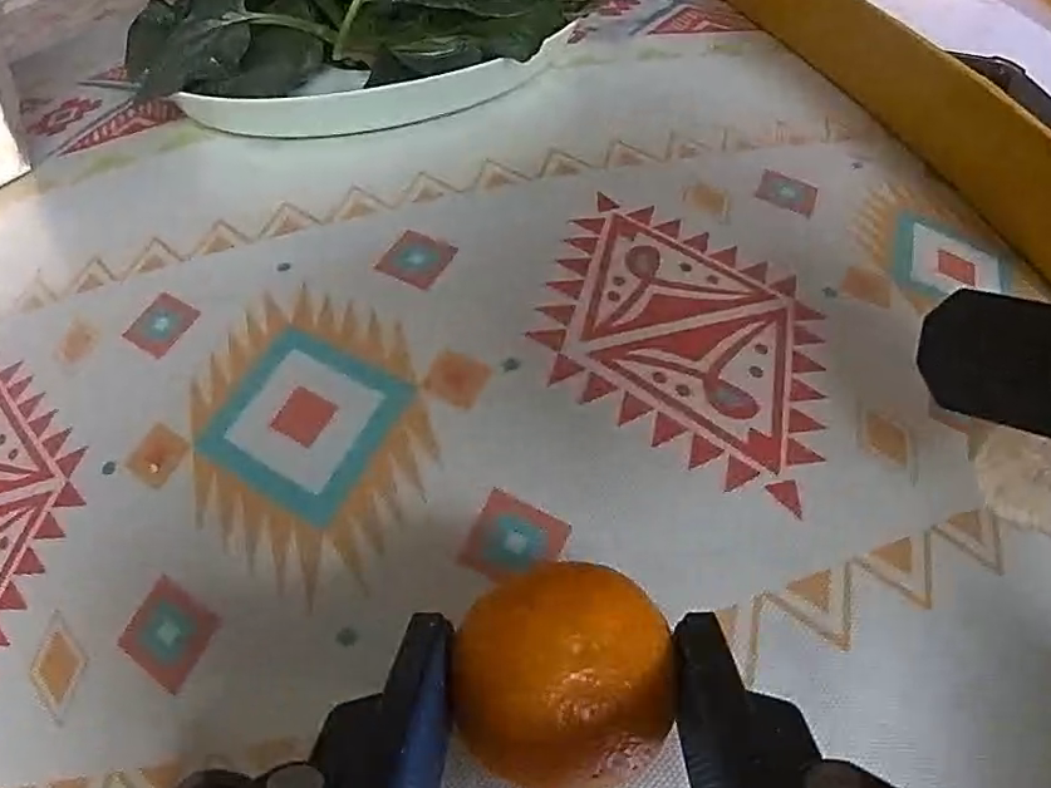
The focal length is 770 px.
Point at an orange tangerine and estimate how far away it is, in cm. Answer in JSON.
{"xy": [566, 678], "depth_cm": 10.1}
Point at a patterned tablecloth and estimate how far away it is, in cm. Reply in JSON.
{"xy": [319, 292], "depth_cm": 19.0}
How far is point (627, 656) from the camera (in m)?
0.10
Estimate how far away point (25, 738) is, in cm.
11.4
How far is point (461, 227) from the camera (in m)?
0.21
